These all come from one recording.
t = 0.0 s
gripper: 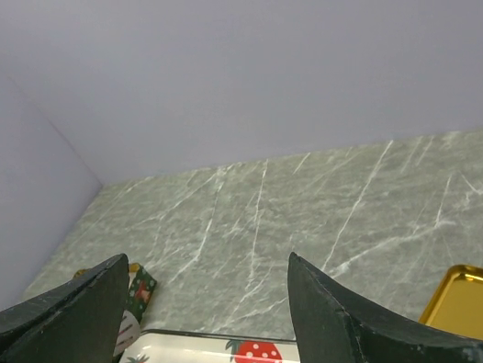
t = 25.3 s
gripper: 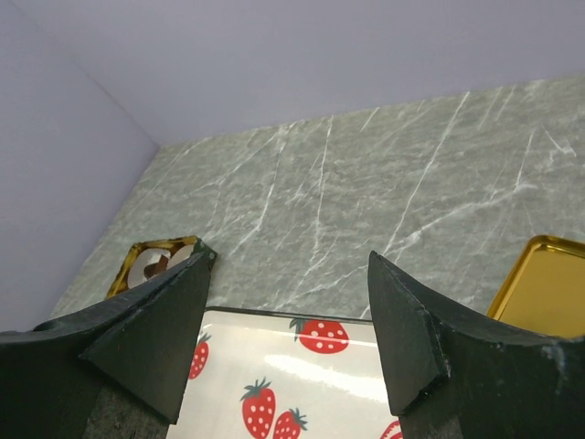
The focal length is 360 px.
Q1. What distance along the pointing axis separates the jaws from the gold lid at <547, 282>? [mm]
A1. ~97 mm

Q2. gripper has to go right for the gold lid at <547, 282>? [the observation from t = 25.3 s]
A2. Yes

